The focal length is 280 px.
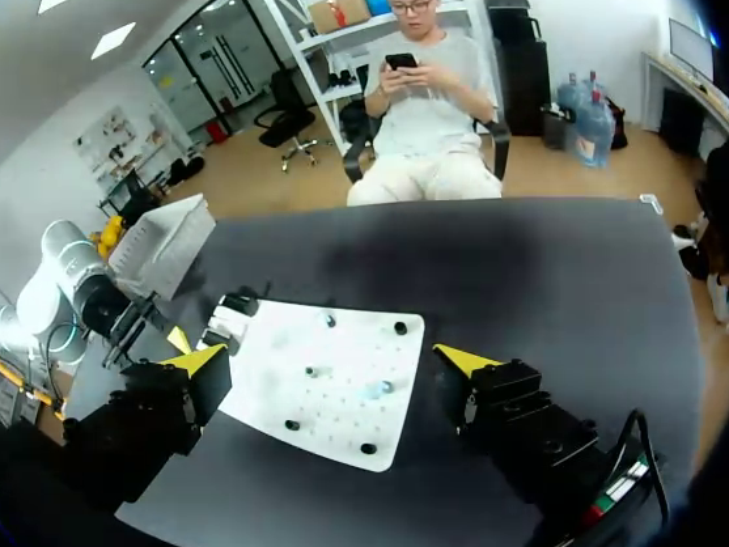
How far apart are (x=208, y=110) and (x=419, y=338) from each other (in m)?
5.226

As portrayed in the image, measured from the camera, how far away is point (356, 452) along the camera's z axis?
0.211 m

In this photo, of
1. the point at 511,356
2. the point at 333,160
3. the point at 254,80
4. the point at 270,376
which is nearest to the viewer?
the point at 511,356

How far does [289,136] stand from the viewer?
78.24 inches

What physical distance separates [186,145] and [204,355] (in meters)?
5.808

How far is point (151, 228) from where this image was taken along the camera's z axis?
0.632 meters

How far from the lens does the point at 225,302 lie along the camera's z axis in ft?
1.136

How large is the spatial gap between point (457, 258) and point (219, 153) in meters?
4.438

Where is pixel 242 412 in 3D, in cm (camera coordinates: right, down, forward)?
(-13.3, 16.1, 26.3)

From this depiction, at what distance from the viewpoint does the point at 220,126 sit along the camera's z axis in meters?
3.887

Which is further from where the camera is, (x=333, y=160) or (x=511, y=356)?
(x=333, y=160)

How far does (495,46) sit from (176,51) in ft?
15.552

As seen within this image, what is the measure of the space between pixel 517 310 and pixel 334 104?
2.067 meters

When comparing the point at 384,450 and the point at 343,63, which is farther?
the point at 343,63

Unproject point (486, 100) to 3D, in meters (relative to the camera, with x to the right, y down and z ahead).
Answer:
(0.444, -0.592, 0.764)

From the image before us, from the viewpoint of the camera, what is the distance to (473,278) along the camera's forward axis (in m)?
0.290

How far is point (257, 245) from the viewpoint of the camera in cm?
45.4

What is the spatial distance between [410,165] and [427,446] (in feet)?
2.639

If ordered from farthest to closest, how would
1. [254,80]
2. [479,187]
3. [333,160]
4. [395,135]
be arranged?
[254,80] > [333,160] > [395,135] > [479,187]

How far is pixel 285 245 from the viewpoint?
42.8cm

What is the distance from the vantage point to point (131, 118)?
294.3cm

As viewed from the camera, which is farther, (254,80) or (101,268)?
(254,80)

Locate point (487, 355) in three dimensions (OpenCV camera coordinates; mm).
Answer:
(116, 78, 236)
